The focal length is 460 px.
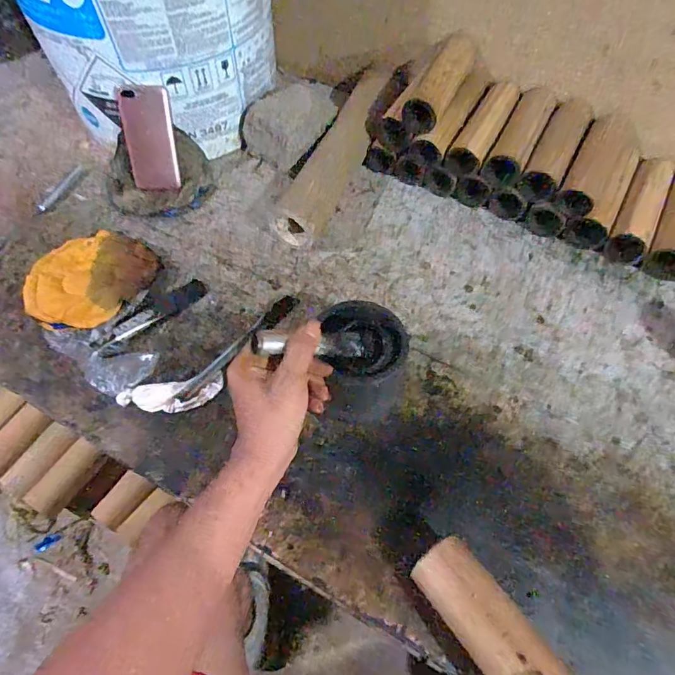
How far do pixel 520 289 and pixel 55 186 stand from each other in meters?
0.72

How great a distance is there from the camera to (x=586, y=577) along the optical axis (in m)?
0.45

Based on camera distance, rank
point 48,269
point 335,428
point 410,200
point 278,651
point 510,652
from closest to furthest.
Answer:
point 510,652, point 335,428, point 48,269, point 410,200, point 278,651

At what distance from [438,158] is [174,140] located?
39.1 cm

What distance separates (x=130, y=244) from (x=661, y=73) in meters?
0.76

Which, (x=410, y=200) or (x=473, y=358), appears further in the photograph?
(x=410, y=200)

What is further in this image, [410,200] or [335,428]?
[410,200]

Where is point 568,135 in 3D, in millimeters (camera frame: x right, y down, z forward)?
(331, -290, 656)

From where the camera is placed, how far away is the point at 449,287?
24.82 inches

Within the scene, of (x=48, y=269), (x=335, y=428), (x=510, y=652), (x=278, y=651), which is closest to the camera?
(x=510, y=652)

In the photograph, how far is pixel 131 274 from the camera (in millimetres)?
615

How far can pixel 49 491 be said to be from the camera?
2.961ft

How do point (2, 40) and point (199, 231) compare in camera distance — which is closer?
point (199, 231)

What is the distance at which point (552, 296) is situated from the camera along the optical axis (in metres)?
0.62

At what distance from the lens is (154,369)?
1.804 ft

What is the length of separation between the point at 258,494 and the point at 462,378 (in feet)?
0.96

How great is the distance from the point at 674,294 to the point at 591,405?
0.22 meters

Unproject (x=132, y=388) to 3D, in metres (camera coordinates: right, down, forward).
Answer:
(-0.238, 0.060, 0.530)

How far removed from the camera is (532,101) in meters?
0.67

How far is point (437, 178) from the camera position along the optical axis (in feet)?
2.30

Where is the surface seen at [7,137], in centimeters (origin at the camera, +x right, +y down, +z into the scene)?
(-57.5, -34.9, 79.6)

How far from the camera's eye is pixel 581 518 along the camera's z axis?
1.548ft

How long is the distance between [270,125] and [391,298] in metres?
0.32
